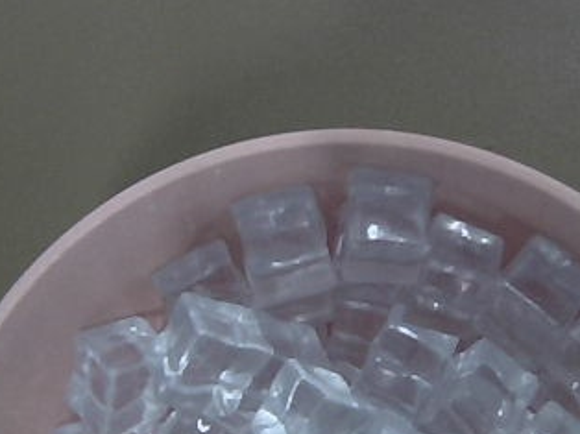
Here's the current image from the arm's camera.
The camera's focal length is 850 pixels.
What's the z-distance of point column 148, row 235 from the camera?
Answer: About 0.220m
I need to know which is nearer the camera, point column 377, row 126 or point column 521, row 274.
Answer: Point column 521, row 274
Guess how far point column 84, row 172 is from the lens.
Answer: About 0.321m
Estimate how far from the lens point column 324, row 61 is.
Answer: About 0.303m
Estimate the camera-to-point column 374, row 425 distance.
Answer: About 0.221m
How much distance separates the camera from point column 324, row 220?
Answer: About 0.216m
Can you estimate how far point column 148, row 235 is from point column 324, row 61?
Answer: About 0.112m
